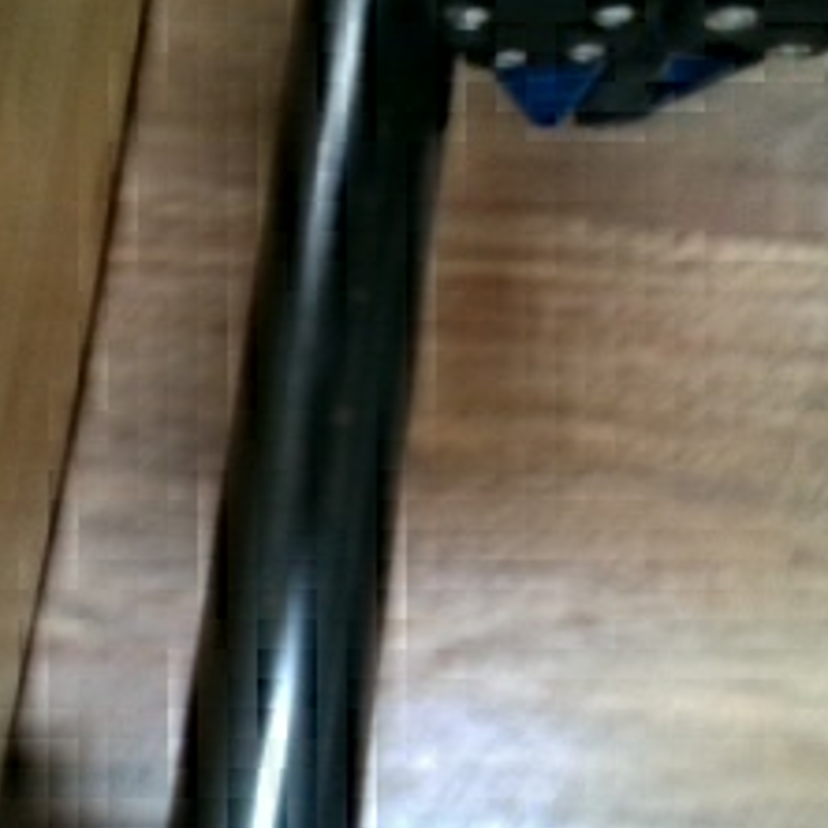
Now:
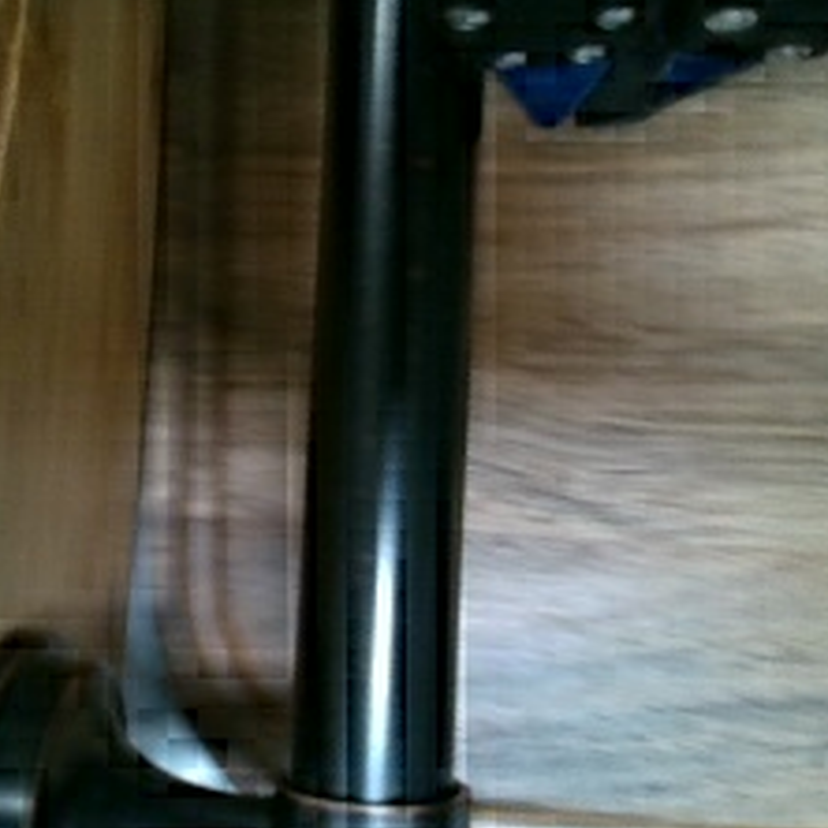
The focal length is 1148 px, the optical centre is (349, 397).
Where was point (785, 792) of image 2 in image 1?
out of view
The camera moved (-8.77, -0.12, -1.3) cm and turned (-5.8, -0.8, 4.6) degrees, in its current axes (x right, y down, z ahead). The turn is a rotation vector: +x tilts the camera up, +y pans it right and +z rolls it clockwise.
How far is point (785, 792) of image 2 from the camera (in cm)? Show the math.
In image 1: out of view, so can't triangulate
Estimated depth ≈ 20.7 cm
